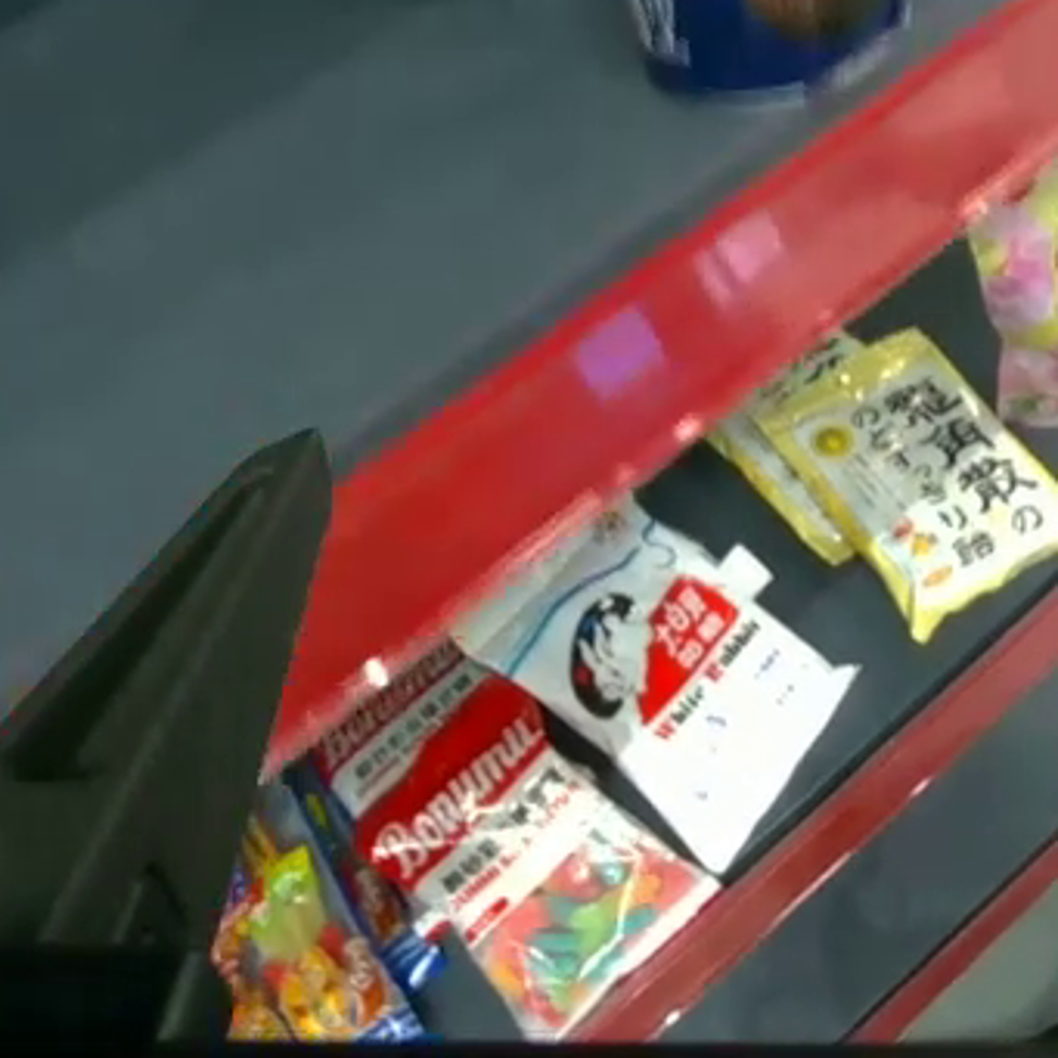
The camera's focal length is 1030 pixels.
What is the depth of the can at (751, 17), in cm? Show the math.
True size ≈ 6.0 cm
Opposite edges: (637, 17), (901, 17)
Size in pixels = 901 − 637 = 264 px
Depth = focal length × true size / size in pixels = 1030 × 6.0 / 264 = 23.4 cm
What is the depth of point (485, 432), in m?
0.211
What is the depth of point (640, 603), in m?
0.597
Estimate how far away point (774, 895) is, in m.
0.566
